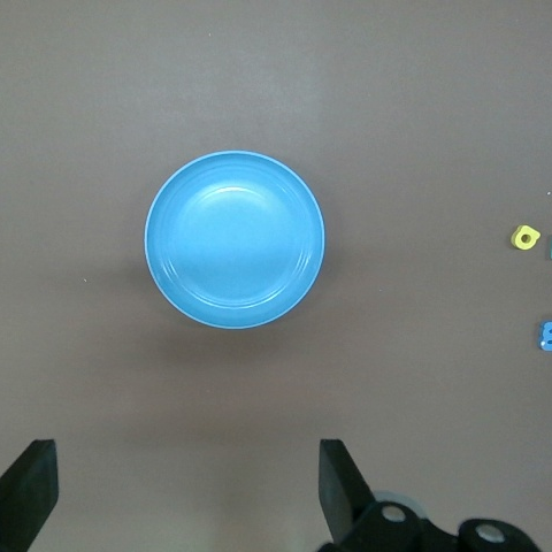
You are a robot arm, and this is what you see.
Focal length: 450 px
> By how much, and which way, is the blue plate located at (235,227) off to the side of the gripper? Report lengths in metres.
Looks like 0.030 m to the right.
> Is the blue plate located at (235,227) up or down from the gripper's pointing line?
Move the gripper up.
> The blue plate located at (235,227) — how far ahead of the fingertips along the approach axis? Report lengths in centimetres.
Roughly 34.6 cm ahead of the tips.
